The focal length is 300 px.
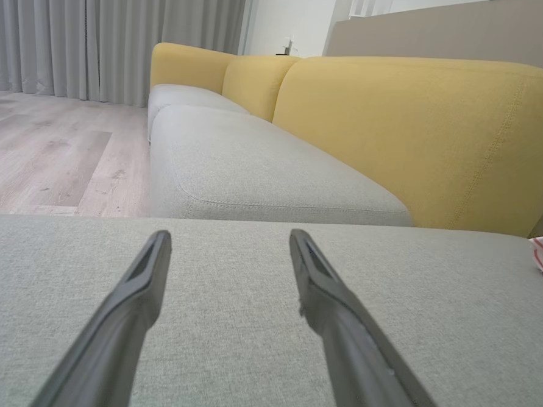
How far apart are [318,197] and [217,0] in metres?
3.395

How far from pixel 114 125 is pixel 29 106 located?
0.833 meters

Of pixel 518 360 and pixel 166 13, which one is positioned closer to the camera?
pixel 518 360

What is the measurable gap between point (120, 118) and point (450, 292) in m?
2.779

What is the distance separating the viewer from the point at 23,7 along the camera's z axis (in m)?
2.511

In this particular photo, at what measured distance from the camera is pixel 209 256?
28.3cm

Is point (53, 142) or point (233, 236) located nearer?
point (233, 236)

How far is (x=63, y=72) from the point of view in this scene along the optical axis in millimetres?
2847

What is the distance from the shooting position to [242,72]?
7.030 ft

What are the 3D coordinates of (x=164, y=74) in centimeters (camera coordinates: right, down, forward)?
(-92.1, -111.8, 249.0)

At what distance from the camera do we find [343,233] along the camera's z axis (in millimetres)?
420

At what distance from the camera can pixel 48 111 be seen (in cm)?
225.5

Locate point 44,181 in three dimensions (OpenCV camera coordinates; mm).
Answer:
(-957, -98, 1132)

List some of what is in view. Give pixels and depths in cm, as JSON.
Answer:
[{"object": "yellow-backed sofa", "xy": [425, 125], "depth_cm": 78.3}]

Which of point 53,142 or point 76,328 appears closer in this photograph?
point 76,328

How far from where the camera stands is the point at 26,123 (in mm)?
1812

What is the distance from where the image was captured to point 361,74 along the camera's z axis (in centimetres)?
103.5

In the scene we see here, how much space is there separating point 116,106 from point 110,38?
2.276 ft
